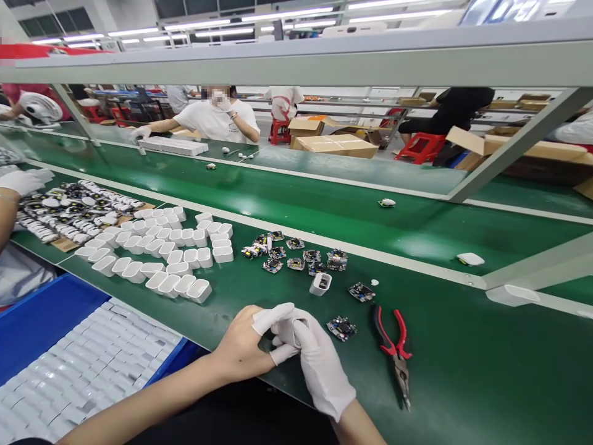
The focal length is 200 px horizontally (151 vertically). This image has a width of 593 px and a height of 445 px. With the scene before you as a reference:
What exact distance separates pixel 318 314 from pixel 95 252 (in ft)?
1.639

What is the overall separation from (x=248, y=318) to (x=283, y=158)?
981mm

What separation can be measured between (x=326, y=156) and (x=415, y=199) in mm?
518

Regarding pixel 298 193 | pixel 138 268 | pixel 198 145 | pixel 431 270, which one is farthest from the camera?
pixel 198 145

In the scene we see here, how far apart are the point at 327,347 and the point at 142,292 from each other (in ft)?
1.189

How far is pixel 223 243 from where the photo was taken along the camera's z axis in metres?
0.430

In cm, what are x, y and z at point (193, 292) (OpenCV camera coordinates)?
(-18.6, 16.8, 32.4)

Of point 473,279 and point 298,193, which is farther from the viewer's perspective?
point 298,193

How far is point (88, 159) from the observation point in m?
1.530

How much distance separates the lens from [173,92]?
2.599m

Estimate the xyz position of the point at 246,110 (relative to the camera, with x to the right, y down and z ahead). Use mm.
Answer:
(-287, -836, 1080)

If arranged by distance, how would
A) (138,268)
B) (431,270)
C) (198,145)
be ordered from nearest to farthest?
(138,268)
(431,270)
(198,145)

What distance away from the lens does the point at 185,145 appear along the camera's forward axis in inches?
38.53

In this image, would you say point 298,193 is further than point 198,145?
No

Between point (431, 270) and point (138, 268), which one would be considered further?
point (431, 270)

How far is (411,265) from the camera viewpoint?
1.725ft

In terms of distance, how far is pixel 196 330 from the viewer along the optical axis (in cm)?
31.4

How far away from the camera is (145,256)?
0.417 meters

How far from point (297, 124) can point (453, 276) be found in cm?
281.0

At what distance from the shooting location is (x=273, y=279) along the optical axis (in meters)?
0.423

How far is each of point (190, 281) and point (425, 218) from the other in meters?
0.738

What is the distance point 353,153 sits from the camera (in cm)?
149.7

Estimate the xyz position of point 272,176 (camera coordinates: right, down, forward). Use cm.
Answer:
(-11.8, -28.3, 91.6)
